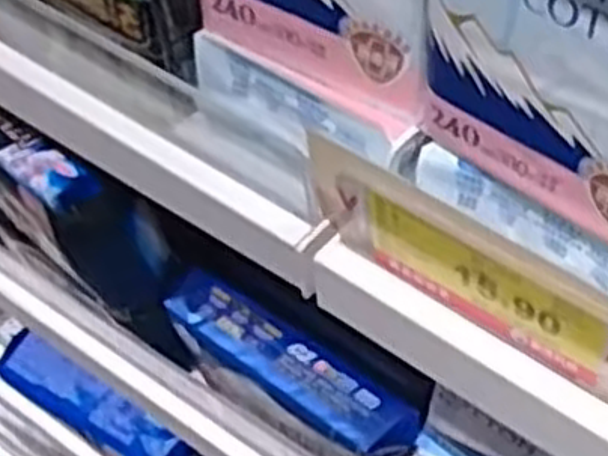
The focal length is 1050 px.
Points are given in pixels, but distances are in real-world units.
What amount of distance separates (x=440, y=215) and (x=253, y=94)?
91mm

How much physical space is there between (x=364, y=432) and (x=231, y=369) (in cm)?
8.6

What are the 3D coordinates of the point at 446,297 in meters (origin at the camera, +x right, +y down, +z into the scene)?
(0.048, 0.023, 0.352)

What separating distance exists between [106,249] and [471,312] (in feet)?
0.780

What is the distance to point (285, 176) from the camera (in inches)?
15.43

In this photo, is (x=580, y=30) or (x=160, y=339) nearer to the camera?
(x=580, y=30)

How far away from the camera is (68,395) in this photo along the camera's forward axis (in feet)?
2.429

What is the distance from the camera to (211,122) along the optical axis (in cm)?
41.1

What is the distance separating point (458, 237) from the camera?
1.063 ft

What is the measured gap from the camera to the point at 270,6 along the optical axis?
1.144 feet

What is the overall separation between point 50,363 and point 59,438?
0.269 m

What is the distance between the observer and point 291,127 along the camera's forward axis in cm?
37.7

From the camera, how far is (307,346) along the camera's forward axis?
542mm

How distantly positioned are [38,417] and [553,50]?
0.839 metres

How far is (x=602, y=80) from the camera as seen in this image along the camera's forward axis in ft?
0.844

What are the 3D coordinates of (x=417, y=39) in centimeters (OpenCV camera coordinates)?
(3.4, -5.6, 31.5)

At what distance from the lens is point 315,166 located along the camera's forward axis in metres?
0.360

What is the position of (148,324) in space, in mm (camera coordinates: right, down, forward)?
(-84, 53, 585)

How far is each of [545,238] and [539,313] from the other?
24mm
